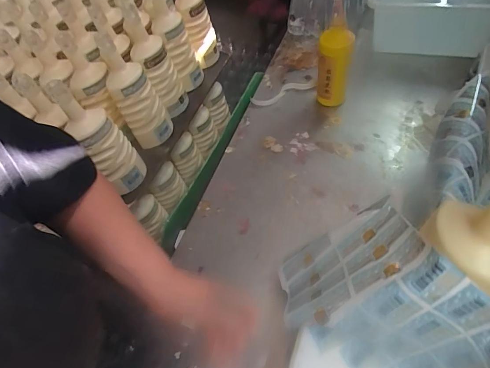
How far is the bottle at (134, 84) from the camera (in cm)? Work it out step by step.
Edges: (97, 33), (161, 145)
True size ~ 28.7 cm
Size in the image = sqrt((161 - 97)**2 + (145 - 33)**2) = 129 px
Focal length ~ 320 px
Distance = focal length * true size / size in the image = 320 * 28.7 / 129 = 71.2 cm
